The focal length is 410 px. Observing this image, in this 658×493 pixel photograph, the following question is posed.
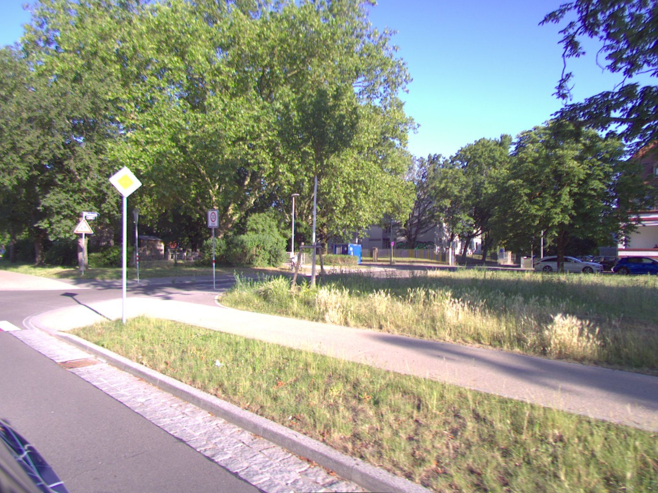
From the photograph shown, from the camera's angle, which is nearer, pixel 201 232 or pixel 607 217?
pixel 607 217

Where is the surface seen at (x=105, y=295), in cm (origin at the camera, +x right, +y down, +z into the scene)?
(-693, 149, 1307)

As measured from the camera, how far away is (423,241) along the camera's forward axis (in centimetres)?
6897

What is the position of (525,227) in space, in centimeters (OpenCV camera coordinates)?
(1385, -129, 2822)

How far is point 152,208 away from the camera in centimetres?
4008

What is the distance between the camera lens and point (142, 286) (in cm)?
1633

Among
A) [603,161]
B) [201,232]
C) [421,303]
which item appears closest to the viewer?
[421,303]

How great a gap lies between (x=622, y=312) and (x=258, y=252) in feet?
84.5

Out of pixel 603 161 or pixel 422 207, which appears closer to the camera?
pixel 603 161

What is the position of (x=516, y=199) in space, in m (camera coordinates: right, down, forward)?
(13.12, -3.15, 28.07)

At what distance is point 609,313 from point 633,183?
26.3 m

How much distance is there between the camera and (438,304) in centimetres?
764

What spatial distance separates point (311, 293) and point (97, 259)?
25.3 metres

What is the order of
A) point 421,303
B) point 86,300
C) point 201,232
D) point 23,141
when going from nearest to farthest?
1. point 421,303
2. point 86,300
3. point 23,141
4. point 201,232

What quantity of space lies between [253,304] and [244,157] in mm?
13274

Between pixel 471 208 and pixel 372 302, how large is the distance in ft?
161

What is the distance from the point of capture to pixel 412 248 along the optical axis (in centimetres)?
6341

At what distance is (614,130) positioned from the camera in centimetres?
865

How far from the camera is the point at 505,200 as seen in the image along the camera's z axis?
29.2 meters

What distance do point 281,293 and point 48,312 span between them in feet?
17.2

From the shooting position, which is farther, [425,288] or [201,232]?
[201,232]

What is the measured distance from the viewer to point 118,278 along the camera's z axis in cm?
2027

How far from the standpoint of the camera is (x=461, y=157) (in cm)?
5695
